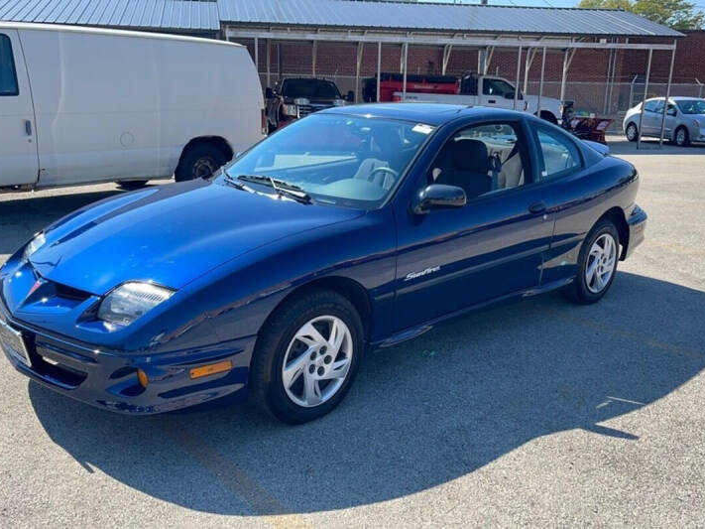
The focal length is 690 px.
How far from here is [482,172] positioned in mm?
4490

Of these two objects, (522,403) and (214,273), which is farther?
(522,403)

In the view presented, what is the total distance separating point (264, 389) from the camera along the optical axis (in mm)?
3317

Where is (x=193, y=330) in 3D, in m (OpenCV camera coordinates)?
(-0.70, 0.29, 3.03)

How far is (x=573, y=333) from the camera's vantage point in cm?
496

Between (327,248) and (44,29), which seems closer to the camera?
(327,248)

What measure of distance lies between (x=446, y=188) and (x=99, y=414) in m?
2.24

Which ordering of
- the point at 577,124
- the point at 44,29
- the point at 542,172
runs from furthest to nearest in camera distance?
the point at 577,124
the point at 44,29
the point at 542,172

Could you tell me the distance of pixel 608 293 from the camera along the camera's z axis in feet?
19.5

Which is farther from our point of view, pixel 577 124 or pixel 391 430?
pixel 577 124

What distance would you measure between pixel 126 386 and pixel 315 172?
1.88 meters

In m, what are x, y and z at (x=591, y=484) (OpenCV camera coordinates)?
(1.08, 0.99, 3.11)

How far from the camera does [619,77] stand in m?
35.1

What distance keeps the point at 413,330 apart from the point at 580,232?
1.87 meters

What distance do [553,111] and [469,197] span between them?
20.2 meters

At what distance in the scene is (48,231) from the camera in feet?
13.2

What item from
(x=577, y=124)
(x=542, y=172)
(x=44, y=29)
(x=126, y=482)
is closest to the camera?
(x=126, y=482)

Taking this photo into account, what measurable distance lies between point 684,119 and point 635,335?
1941cm

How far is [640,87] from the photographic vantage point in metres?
32.7

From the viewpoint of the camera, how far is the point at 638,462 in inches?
130

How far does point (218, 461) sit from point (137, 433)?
499 millimetres

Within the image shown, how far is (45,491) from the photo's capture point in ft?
9.62

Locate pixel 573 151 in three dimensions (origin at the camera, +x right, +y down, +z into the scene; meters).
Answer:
(1.71, -0.88, 5.34)
